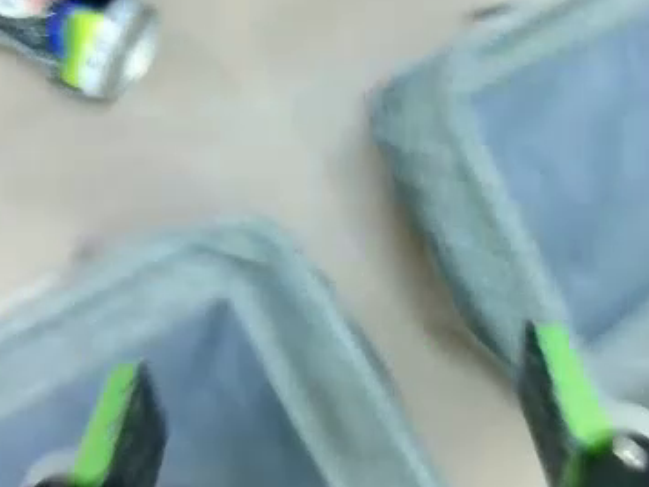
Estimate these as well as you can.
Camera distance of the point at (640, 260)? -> 366 mm.
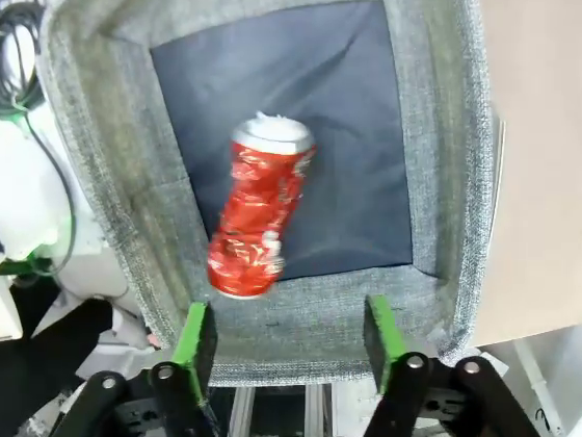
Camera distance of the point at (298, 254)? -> 303 mm.
